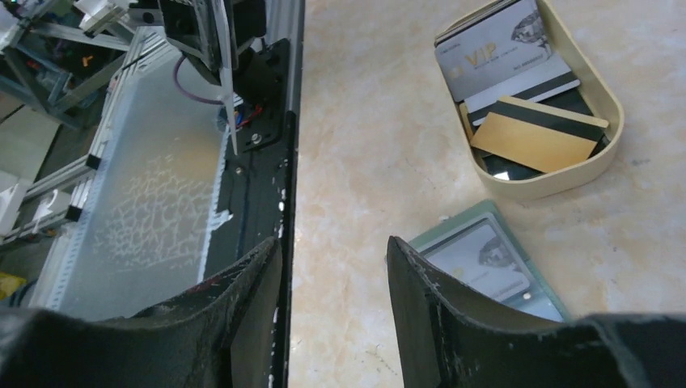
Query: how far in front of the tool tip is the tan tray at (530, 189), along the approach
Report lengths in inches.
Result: 3.4 inches
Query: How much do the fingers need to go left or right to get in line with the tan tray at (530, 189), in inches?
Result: right 5.5 inches
